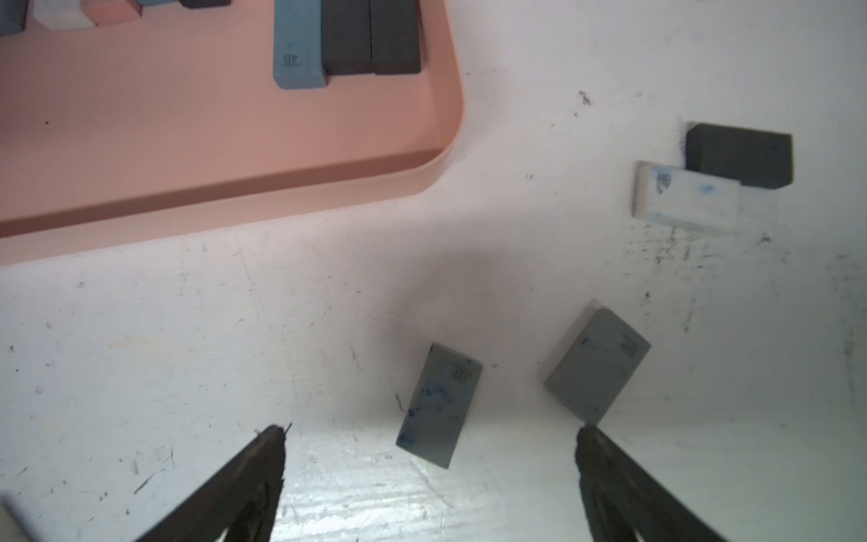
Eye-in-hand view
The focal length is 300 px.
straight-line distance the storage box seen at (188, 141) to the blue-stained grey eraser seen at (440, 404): 0.18 m
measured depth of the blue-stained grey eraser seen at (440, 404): 0.14 m
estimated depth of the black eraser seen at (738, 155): 0.15 m
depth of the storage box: 0.16 m
